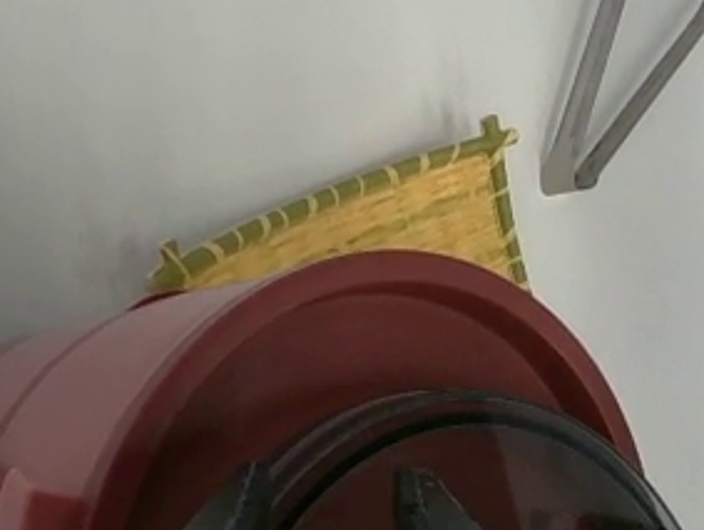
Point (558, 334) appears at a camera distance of 22 centimetres.
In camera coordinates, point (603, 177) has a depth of 59 centimetres.
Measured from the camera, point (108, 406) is 16 centimetres away.
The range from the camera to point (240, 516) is 12 centimetres.
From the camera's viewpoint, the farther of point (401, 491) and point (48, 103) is point (48, 103).
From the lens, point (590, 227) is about 58 centimetres away.
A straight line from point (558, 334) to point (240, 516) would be 12 centimetres long.
